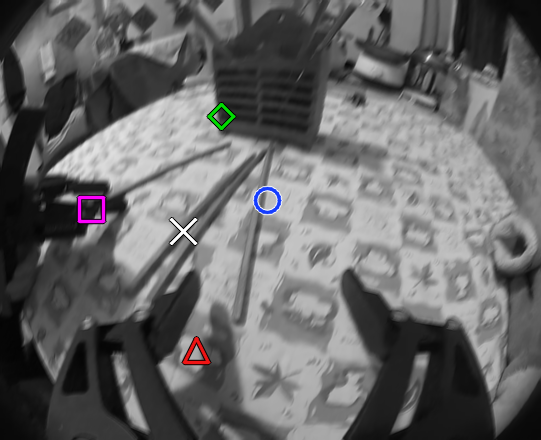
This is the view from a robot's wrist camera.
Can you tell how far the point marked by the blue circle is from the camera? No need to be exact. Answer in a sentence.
The estimated depth of the point marked by the blue circle from the camera is 8 in.
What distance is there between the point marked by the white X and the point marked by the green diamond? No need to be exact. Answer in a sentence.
The distance of the point marked by the white X from the point marked by the green diamond is about 8 in.
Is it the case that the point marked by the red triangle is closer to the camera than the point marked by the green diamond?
Yep
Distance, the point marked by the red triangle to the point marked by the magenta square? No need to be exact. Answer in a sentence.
The 3D distance between the point marked by the red triangle and the point marked by the magenta square comes to 6 in.
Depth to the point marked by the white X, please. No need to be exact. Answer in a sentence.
The point marked by the white X is at a depth of 7 in.
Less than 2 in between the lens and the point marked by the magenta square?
Nope
